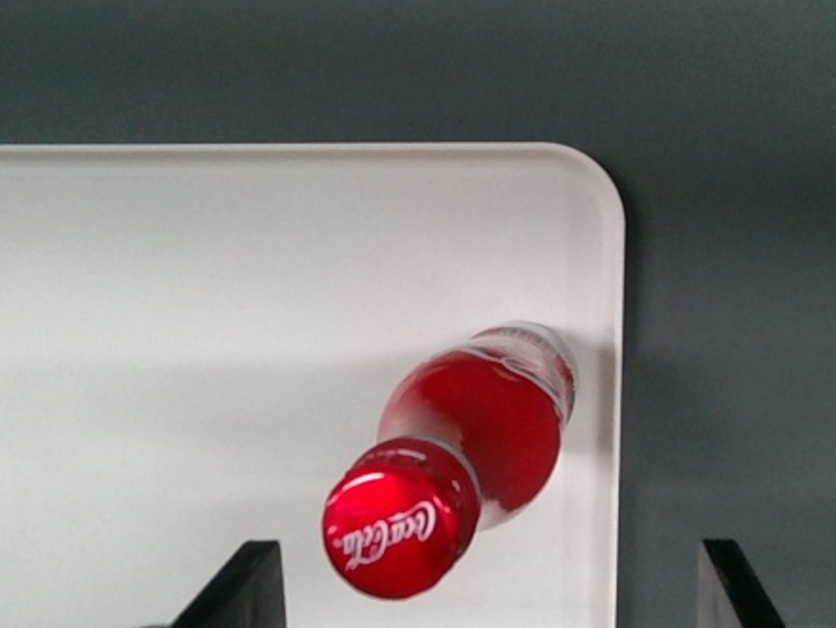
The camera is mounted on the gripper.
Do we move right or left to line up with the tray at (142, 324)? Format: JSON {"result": "left"}
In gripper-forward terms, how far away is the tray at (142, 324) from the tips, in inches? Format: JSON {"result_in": 7.2}
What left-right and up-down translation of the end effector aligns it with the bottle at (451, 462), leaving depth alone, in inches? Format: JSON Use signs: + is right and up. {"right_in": -0.2, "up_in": 0.9}
